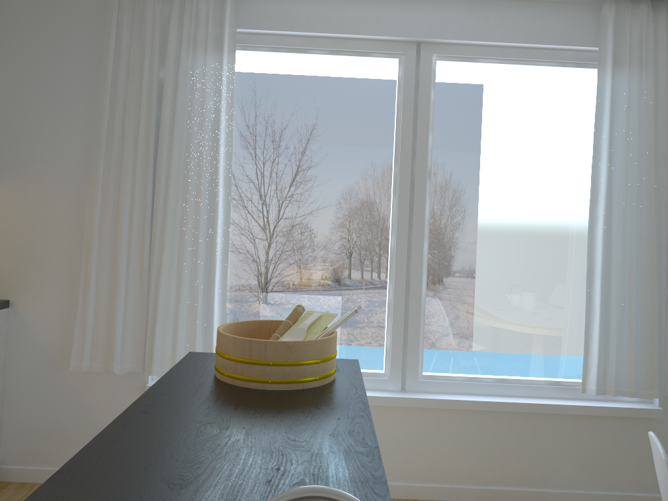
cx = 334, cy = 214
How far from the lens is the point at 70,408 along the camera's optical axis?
306 cm

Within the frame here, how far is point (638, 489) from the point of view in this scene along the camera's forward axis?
3.08 m

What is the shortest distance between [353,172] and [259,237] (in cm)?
63

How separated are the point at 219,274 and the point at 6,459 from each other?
149cm

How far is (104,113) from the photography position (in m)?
3.02

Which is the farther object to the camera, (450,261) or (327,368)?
(450,261)

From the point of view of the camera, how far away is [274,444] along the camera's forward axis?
48.0 inches

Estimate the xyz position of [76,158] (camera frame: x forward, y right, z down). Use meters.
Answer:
(3.09, -1.38, -0.30)

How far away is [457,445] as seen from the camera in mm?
3076

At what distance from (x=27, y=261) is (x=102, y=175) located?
2.03ft

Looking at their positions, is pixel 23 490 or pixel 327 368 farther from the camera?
pixel 23 490

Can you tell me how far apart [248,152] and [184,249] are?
642mm

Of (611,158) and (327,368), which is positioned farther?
(611,158)

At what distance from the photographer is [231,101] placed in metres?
3.09

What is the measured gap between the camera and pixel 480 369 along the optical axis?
3.18 m

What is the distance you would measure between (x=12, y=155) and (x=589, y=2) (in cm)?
322

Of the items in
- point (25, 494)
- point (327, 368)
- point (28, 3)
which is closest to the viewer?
point (327, 368)

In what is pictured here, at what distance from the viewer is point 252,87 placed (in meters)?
3.20

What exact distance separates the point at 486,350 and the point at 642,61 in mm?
1760

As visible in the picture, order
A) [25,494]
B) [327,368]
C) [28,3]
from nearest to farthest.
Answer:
[327,368] → [25,494] → [28,3]

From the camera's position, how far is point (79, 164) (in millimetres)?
3089

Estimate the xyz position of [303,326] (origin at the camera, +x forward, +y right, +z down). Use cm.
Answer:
(189, -10, 37)

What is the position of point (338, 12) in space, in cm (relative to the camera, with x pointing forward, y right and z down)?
(313, 2, -109)
